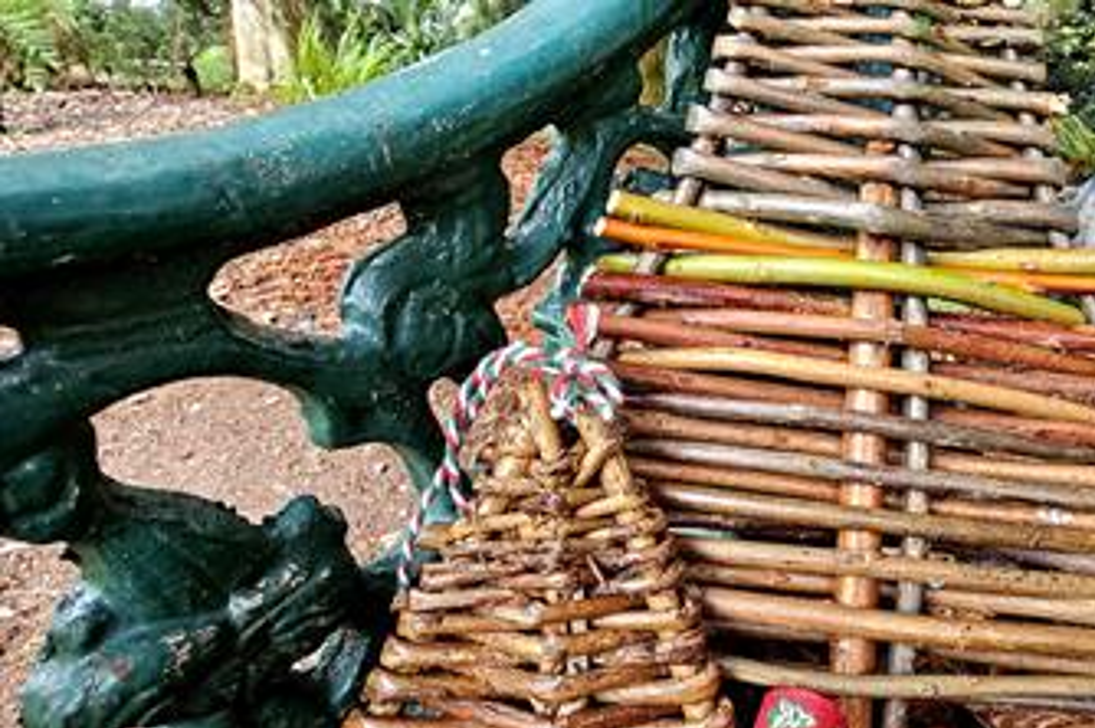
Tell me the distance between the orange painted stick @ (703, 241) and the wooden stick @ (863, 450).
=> About 0.144 metres
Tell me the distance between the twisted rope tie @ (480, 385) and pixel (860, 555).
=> About 0.186 metres
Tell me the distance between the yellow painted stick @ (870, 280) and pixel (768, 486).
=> About 0.122 metres
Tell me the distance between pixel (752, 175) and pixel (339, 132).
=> About 0.257 metres
